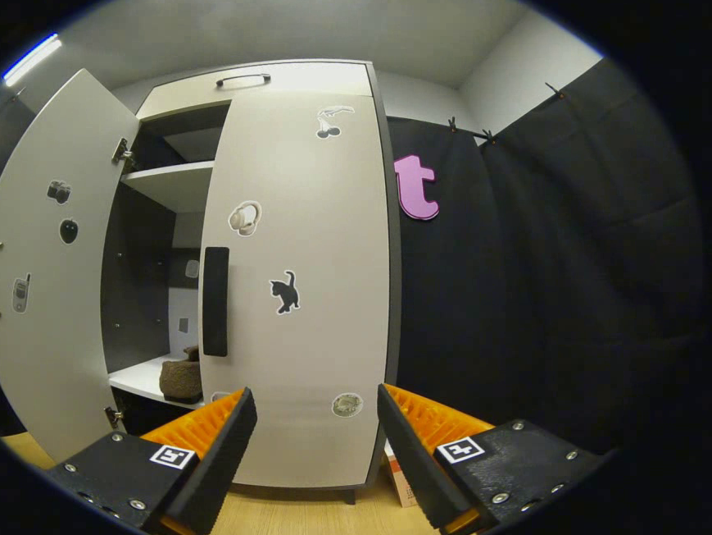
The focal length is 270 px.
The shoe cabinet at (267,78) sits 38 centimetres from the camera.
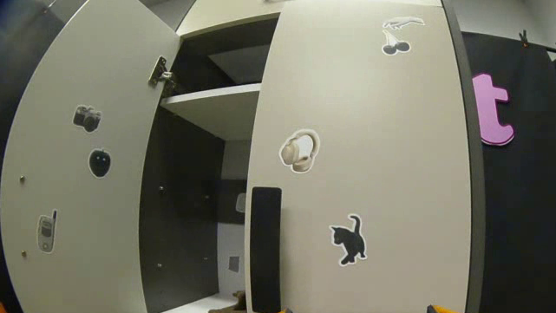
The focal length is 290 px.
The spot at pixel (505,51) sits 71 centimetres from the camera.
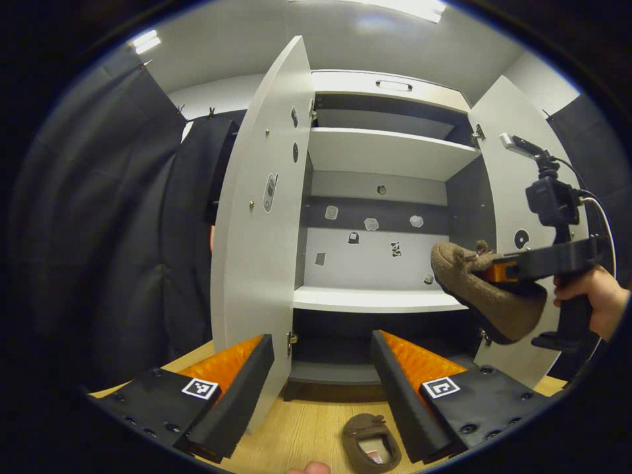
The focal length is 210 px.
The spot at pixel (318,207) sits 71 centimetres from the camera.
